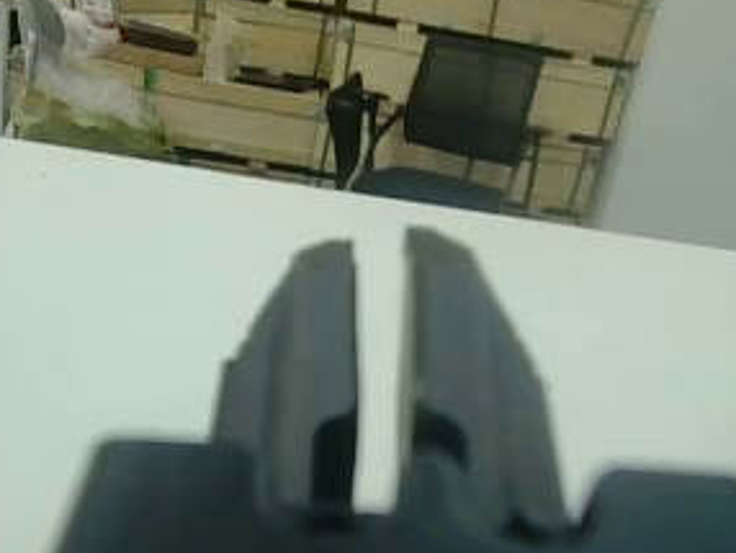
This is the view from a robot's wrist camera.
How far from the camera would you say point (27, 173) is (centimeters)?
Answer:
Approximately 55 cm.
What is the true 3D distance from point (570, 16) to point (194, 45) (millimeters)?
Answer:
Approximately 1294 mm.
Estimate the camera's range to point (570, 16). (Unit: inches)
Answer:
Approximately 104 in.
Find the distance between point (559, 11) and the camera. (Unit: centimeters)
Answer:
Approximately 263 cm.
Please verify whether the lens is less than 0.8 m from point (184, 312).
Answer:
Yes.
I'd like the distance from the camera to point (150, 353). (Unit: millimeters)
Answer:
Approximately 325 mm.
